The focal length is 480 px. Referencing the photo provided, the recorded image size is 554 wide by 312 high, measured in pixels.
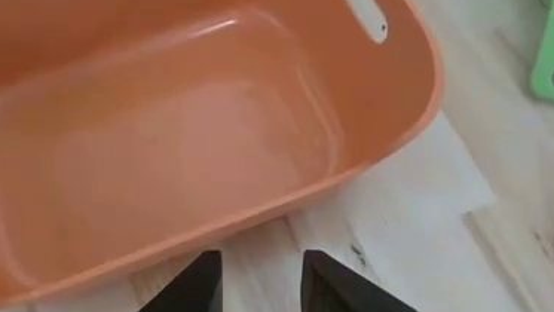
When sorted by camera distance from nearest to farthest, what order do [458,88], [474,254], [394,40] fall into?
[394,40]
[474,254]
[458,88]

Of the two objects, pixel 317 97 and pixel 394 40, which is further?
pixel 317 97

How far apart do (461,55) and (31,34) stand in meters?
0.222

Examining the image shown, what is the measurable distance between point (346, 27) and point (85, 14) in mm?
125

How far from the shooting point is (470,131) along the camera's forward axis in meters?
0.254

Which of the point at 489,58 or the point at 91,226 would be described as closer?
the point at 91,226

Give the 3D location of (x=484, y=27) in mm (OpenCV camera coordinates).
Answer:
(112, -70, 285)

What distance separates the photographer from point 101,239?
212 millimetres

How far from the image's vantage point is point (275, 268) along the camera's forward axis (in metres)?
0.217

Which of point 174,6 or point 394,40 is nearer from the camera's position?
point 394,40

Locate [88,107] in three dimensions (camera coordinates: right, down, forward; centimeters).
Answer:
(-9.8, -2.5, 24.3)

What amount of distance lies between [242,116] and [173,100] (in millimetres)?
37

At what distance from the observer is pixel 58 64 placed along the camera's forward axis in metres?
0.245

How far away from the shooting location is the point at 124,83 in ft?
0.820

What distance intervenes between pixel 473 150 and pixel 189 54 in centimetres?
15.2

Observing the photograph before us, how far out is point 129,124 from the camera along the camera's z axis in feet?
0.787

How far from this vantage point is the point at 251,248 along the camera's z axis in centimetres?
22.0

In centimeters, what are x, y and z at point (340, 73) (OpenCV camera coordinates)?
(2.9, -3.8, 23.3)

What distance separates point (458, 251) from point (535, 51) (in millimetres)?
125

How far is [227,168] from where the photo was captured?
0.231 m

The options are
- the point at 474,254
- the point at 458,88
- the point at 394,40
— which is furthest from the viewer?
the point at 458,88

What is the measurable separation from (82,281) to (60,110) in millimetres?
121

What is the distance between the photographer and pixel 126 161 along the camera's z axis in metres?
0.231
